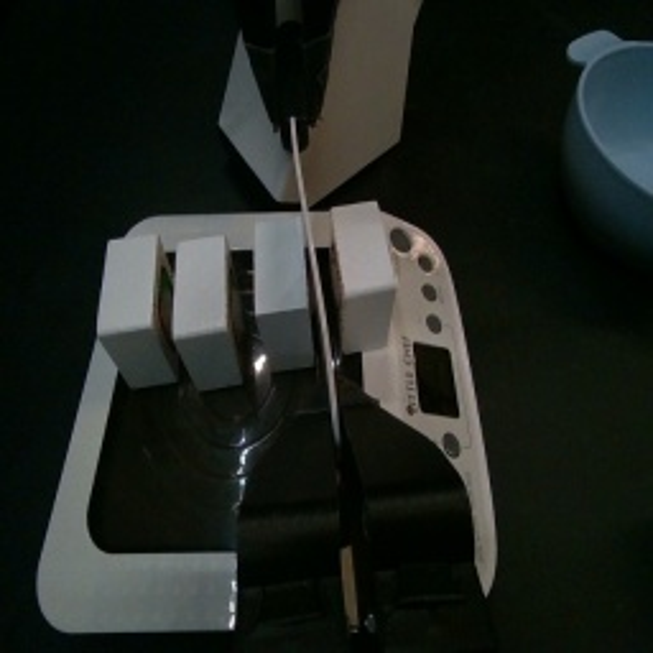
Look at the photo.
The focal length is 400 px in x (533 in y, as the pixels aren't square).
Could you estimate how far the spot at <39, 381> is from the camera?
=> In this image, the depth of the spot at <39, 381> is roughly 19.5 centimeters.
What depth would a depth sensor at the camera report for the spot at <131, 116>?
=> The range from the camera to the spot at <131, 116> is 28.3 centimeters.
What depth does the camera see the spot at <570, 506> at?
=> The depth of the spot at <570, 506> is 17.8 centimeters.
